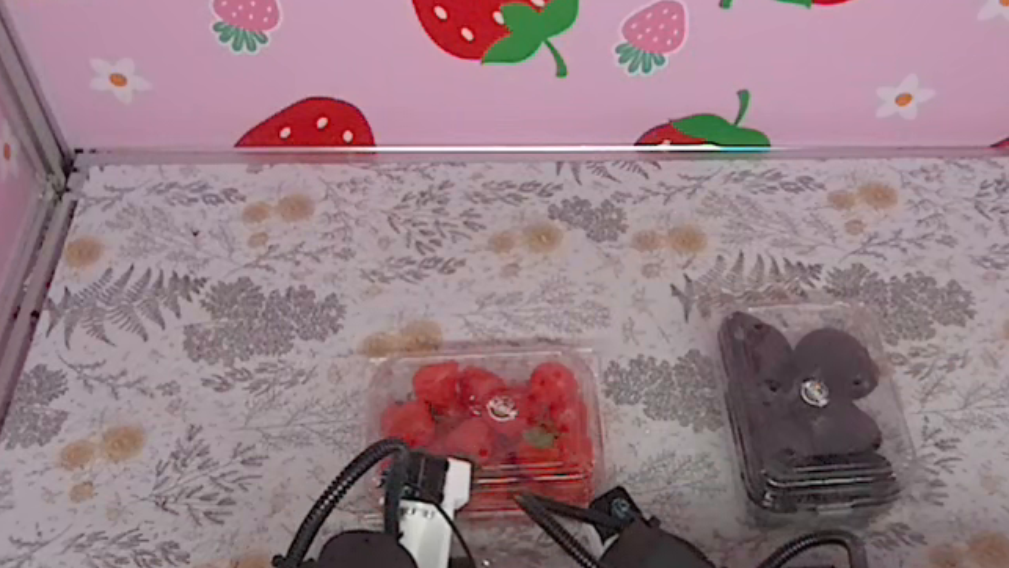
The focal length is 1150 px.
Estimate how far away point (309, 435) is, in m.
1.02
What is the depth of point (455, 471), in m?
0.74
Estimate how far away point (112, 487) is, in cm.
99.3
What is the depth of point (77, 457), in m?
1.01
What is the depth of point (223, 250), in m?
1.16
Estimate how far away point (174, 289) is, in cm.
112.8
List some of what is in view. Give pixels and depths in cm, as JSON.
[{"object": "clear box of dark berries", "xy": [816, 432], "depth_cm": 95.6}]
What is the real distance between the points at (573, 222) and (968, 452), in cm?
44.0
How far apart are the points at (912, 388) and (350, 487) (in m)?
0.63
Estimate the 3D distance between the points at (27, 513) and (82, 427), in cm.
8.8
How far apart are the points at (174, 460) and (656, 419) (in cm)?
42.8
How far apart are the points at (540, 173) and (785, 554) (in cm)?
61.4
